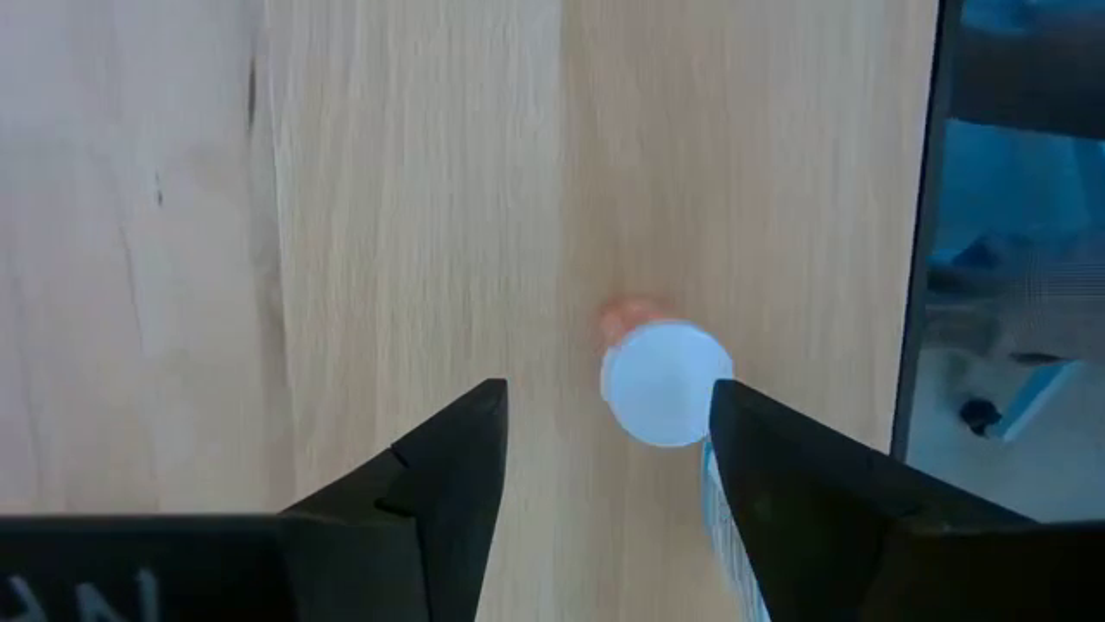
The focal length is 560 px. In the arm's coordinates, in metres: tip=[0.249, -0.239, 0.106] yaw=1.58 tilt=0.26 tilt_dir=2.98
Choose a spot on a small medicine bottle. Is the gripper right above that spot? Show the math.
Small medicine bottle: at (665, 384)
Spot straight below the gripper: (604, 403)
Offset right in the picture ≈ 0.013 m
Offset up in the picture ≈ 0.004 m
Picture right, in the arm's axes = (cos(yaw), sin(yaw)) = (cos(1.58), sin(1.58)) = (-0.009, 1.000)
Picture up, in the arm's axes = (-sin(yaw), cos(yaw)) = (-1.000, -0.009)
Move = offset right × picture right + offset up × picture up = 0.013 × (-0.009, 1.000) + 0.004 × (-1.000, -0.009) = (-0.004, 0.013) m
Goal = tip + move = (0.249, -0.239) + (-0.004, 0.013) = (0.245, -0.226) m
Distance to move = √((-0.004)² + 0.013²) = 0.014 m
Lined up (within 0.02 m)? 0.014 < 0.02, so yes
